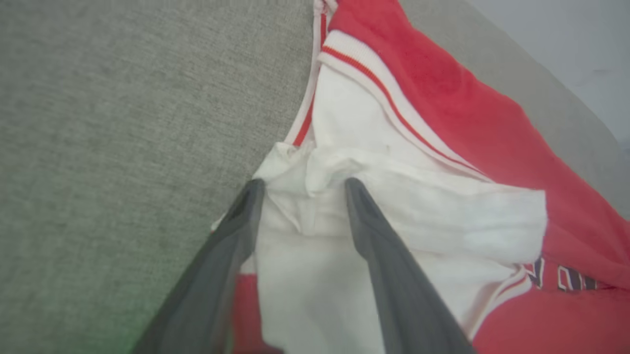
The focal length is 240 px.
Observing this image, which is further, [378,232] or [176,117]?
[176,117]

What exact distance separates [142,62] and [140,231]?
7.0 cm

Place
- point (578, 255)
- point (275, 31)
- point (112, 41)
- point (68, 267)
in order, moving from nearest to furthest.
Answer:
1. point (68, 267)
2. point (112, 41)
3. point (275, 31)
4. point (578, 255)

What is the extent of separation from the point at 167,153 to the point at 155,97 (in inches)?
0.98

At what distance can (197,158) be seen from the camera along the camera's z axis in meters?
0.097

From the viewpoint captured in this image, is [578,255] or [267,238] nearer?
[267,238]

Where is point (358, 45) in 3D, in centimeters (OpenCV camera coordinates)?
(2.3, -6.3, 12.3)

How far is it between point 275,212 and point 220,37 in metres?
0.089

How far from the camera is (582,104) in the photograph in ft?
1.036

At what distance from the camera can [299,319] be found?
0.093 m

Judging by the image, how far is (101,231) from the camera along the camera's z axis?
3.12 inches

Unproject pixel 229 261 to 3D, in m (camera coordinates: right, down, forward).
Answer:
(-0.024, 0.027, 0.069)

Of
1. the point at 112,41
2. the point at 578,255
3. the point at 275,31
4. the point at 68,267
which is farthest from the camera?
the point at 578,255

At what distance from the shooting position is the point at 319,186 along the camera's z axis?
0.340 ft

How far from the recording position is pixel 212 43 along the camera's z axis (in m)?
0.114

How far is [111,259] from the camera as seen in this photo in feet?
0.258

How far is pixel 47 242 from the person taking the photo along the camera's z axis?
0.240 ft

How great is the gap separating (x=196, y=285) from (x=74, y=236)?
0.052 metres

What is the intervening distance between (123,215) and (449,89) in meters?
0.176

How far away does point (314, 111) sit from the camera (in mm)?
116

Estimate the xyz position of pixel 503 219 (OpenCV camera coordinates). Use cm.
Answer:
(9.6, 2.6, 11.9)

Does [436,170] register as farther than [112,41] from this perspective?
Yes

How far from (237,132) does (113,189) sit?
50 millimetres
